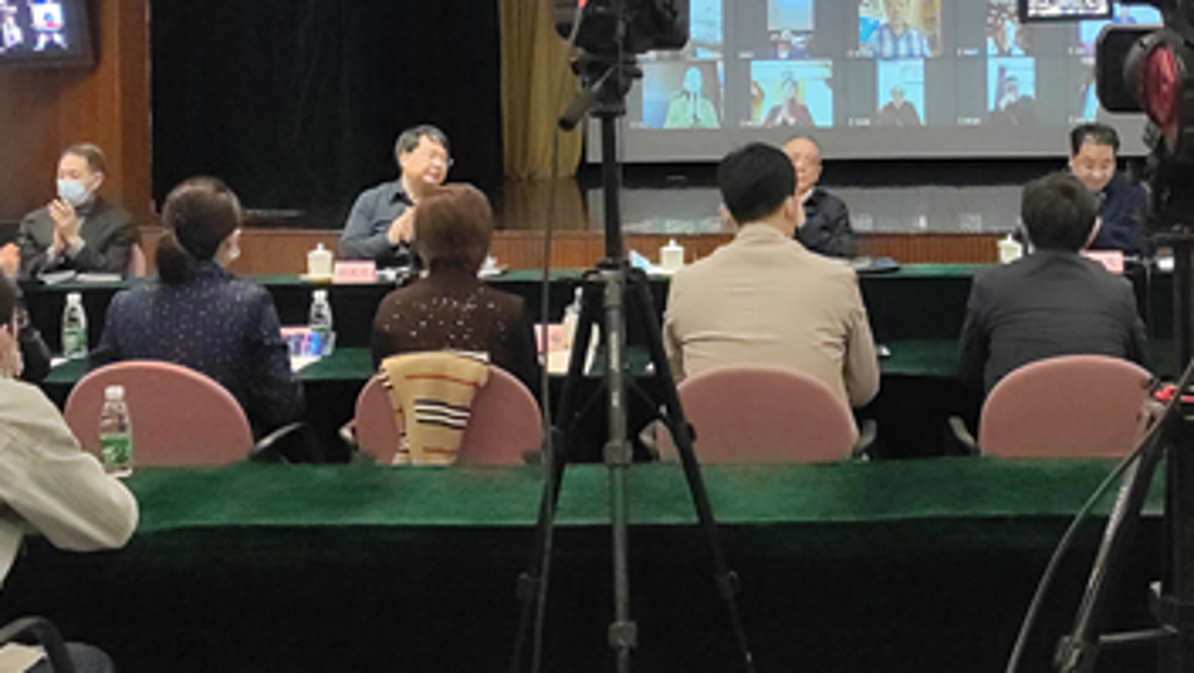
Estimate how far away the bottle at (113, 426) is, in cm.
412.0
